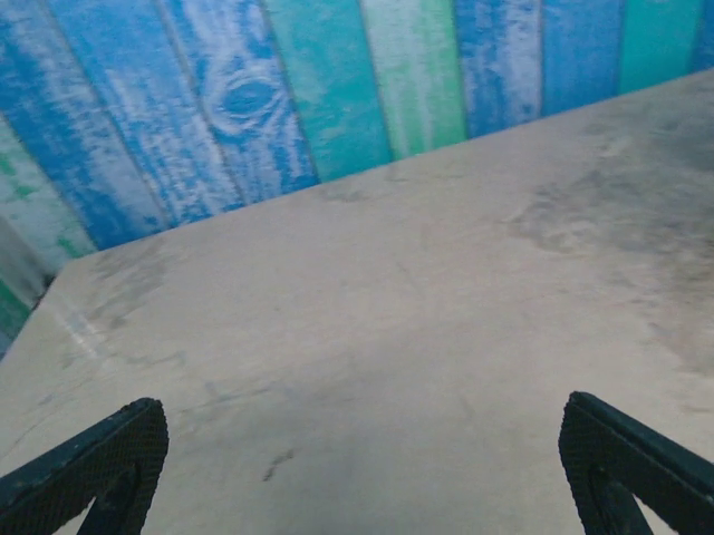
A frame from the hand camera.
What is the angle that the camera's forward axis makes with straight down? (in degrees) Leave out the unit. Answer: 53
